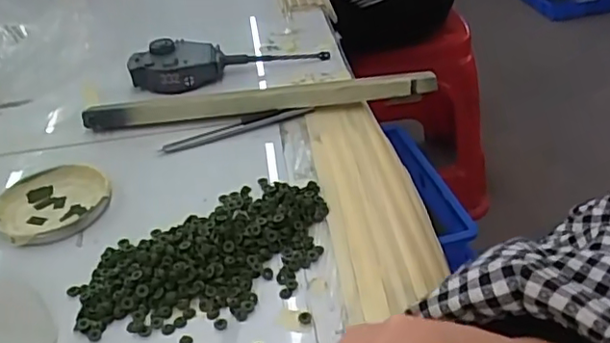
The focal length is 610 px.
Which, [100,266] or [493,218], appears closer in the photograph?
[100,266]

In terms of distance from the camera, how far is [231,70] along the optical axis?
1.944 ft

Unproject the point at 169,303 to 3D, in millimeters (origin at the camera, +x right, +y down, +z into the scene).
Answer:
(-76, 74, 344)

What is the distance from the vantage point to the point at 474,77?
4.843ft

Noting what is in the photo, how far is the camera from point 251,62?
59.1 cm

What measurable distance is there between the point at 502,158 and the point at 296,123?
118.2cm

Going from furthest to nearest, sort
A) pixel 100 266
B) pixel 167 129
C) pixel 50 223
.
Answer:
pixel 167 129 → pixel 50 223 → pixel 100 266

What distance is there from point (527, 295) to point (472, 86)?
133.4cm

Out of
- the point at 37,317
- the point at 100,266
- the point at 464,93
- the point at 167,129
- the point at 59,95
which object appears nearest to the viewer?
the point at 37,317

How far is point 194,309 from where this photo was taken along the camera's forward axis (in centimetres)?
34.3

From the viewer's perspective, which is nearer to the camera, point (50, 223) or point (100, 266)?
point (100, 266)

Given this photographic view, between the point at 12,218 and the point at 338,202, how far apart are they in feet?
0.747

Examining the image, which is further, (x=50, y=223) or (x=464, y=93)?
(x=464, y=93)

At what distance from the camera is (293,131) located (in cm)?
48.9

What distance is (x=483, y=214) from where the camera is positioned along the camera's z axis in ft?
5.157

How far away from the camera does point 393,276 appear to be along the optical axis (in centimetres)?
34.3

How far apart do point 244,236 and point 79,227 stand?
0.123m

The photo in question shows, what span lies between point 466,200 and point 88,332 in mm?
1300

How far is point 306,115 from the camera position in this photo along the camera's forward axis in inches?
20.00

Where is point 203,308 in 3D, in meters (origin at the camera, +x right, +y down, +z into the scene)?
(-0.057, 0.077, 0.343)

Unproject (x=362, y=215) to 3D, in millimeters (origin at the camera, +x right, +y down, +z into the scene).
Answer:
(37, 28, 389)

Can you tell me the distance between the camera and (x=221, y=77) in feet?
1.915

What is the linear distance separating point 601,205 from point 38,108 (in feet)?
1.615
